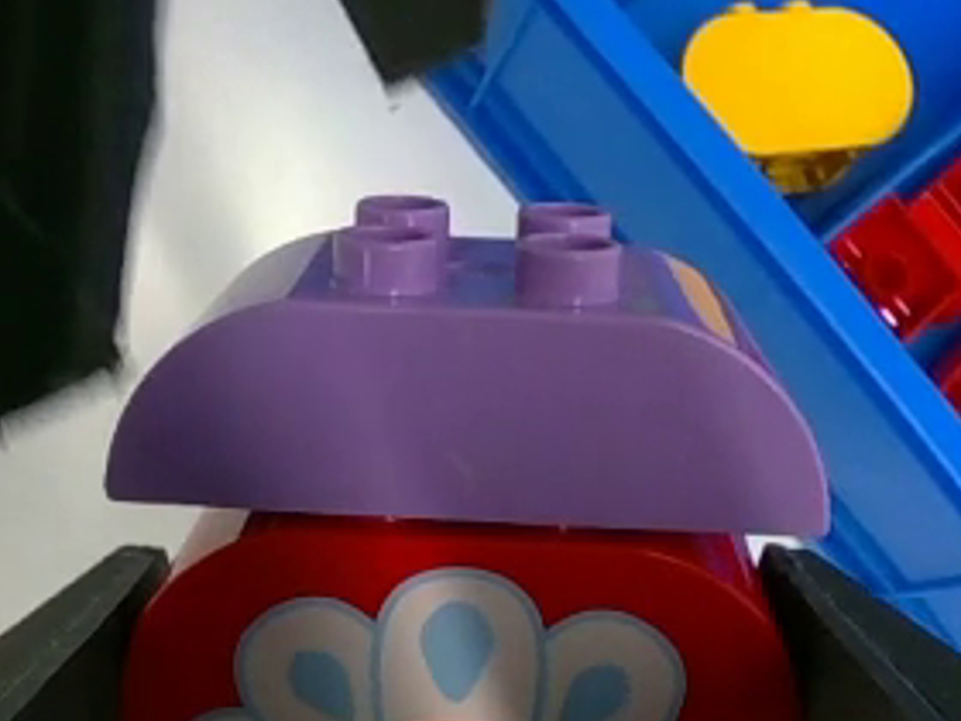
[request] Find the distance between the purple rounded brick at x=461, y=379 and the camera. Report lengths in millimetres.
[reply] Somewhere near 112 mm.
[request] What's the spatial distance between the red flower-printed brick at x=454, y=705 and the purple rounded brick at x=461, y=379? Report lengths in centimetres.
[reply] They're about 3 cm apart.
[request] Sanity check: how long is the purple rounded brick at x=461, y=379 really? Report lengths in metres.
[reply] 0.05 m, roughly.
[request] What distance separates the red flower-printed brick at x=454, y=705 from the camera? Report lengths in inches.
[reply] Its depth is about 5 in.
